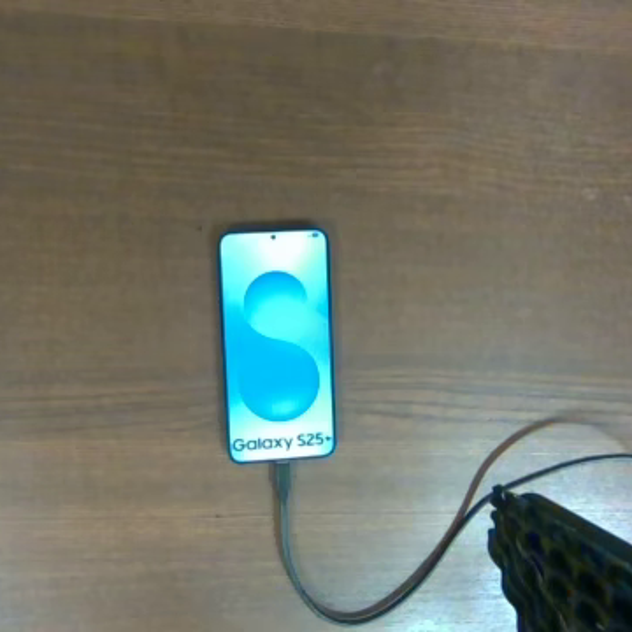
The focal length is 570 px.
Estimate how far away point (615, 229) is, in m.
0.422
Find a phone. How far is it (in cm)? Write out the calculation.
Pixel: (276, 332)
Endpoints: (273, 231), (282, 460)
Size in pixels = sqrt((282 - 273)**2 + (460 - 231)**2) = 229 px
Actual size ~ 15.8 cm
Depth = focal length * actual size / size in pixels = 570 * 15.8 / 229 = 39.3 cm
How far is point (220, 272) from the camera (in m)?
0.386
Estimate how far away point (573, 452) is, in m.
0.430
